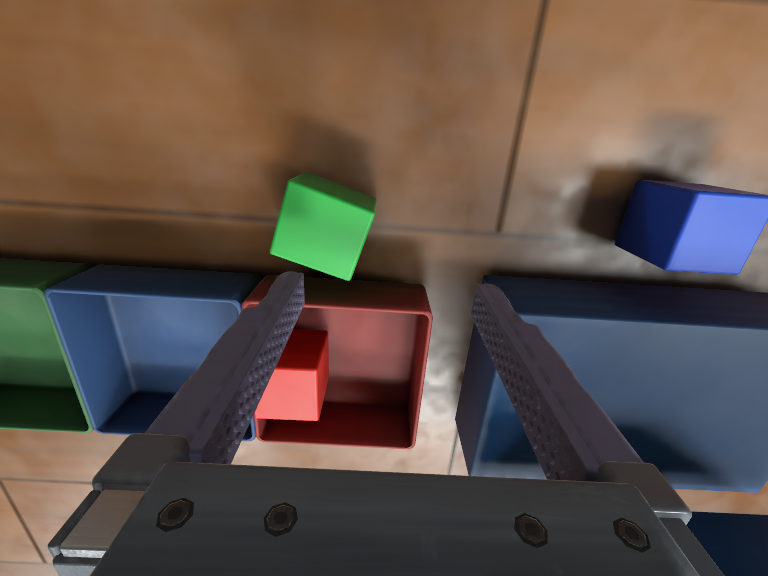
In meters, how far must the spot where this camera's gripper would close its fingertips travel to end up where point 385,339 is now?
0.114

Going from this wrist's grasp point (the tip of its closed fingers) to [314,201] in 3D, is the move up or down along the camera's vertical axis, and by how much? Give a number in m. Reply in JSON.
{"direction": "up", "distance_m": 0.050}

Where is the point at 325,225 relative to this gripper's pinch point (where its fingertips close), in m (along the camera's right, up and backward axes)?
(-0.035, 0.038, -0.028)

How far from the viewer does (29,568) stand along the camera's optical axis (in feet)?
1.342

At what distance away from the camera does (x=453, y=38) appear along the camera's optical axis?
19.7 cm

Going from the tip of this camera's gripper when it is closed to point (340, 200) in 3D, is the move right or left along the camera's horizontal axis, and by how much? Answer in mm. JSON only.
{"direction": "left", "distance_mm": 26}

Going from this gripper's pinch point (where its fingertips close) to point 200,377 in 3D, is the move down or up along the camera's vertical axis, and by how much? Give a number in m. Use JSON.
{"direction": "down", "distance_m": 0.021}

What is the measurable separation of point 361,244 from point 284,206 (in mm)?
47

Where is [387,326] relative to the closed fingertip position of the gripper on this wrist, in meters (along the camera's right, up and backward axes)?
(0.000, -0.027, -0.102)

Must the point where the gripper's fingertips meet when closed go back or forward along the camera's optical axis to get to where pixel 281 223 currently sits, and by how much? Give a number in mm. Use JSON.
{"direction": "forward", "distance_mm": 27}

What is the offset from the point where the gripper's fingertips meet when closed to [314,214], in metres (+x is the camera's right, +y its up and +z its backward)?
(-0.041, 0.043, -0.025)

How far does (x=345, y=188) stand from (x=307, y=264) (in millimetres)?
56

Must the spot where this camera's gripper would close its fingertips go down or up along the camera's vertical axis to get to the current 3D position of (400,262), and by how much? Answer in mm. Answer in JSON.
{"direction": "up", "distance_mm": 21}

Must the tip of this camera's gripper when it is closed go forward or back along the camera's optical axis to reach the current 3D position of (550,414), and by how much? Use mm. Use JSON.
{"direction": "back", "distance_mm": 77}

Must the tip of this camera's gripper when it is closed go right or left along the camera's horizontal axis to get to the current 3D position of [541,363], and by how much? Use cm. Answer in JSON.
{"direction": "right", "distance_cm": 4.6}

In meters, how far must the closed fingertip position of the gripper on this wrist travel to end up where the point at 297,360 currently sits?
0.099

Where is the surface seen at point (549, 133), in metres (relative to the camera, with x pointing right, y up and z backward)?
(0.103, 0.096, -0.217)

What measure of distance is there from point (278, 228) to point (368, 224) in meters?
0.051

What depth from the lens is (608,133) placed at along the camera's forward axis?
0.217 meters

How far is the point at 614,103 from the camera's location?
21.0 centimetres
